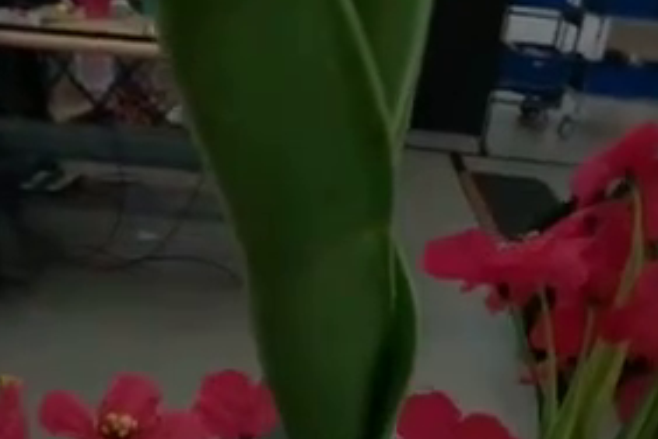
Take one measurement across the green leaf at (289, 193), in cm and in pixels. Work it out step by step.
True span ≈ 1.8 cm
Opposite edges: (230, 212), (395, 161)
Span in pixels = √((395 − 230)² + (212 − 161)²) = 173 px
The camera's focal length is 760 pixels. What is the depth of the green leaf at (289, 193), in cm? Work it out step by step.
Distance from the camera = focal length × true span / span in pixels = 760 × 1.8 / 173 = 7.9 cm
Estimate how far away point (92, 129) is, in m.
2.815
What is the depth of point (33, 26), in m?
2.340
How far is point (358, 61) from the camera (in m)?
0.075
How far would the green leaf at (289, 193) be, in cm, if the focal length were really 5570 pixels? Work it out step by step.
Distance from the camera = focal length × true span / span in pixels = 5570 × 1.8 / 173 = 58.0 cm
